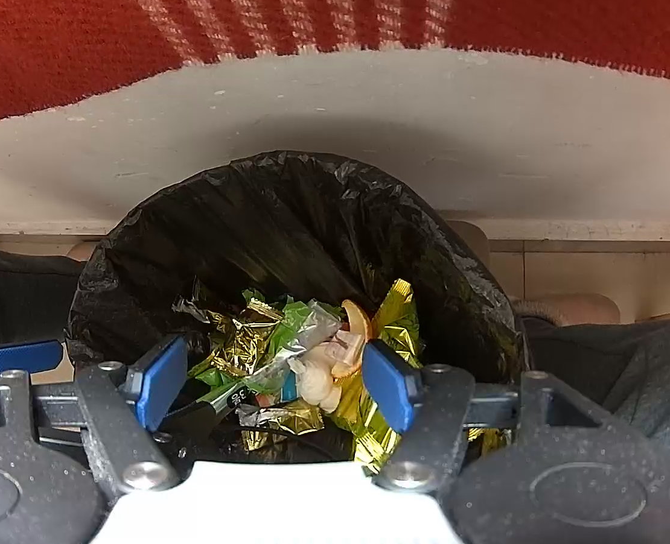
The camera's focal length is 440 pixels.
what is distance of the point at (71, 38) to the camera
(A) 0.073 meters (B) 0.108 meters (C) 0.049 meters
B
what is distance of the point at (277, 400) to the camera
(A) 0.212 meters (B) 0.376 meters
B
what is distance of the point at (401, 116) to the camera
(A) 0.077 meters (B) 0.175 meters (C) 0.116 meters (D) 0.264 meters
D
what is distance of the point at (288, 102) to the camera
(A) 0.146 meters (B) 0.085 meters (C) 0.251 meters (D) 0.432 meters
C
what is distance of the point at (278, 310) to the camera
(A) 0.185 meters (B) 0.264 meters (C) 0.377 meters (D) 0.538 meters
C
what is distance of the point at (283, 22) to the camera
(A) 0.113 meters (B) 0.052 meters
A
